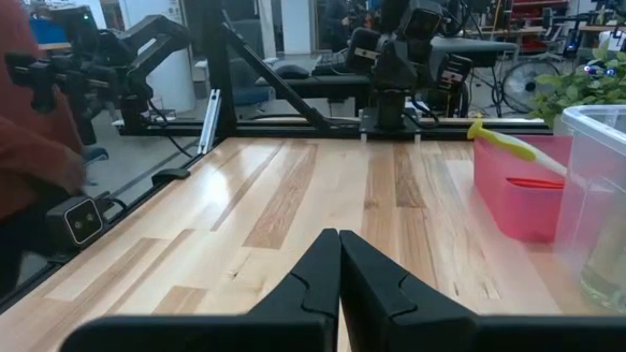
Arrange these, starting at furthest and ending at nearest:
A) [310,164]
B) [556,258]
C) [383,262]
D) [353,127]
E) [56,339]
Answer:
[353,127] > [310,164] > [556,258] > [56,339] > [383,262]

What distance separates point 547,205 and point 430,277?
140 millimetres

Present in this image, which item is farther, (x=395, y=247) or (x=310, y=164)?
(x=310, y=164)

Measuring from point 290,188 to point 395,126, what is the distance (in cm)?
27.5

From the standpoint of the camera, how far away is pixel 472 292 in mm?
300

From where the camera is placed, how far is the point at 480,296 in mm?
294

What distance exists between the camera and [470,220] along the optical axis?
40.1 cm

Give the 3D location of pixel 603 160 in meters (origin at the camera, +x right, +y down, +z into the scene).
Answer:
(0.205, -0.011, 0.248)

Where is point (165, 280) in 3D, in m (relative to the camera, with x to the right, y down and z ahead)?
(-0.140, 0.100, 0.323)

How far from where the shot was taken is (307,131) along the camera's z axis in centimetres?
69.2

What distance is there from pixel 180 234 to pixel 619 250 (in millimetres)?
390

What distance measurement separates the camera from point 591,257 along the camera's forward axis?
0.270 metres

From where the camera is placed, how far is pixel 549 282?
30.6 cm

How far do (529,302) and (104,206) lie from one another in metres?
0.479

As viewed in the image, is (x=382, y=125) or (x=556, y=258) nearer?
(x=556, y=258)

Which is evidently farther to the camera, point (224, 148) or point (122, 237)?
point (224, 148)

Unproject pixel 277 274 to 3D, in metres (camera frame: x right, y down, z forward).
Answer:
(-0.034, 0.094, 0.327)

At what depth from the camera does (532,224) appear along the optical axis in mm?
352

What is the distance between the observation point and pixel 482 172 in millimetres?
435

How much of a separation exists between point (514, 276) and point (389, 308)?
1.036ft

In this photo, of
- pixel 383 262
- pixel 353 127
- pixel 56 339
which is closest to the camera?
pixel 383 262

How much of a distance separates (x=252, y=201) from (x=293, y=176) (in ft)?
0.295

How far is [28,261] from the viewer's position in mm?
357
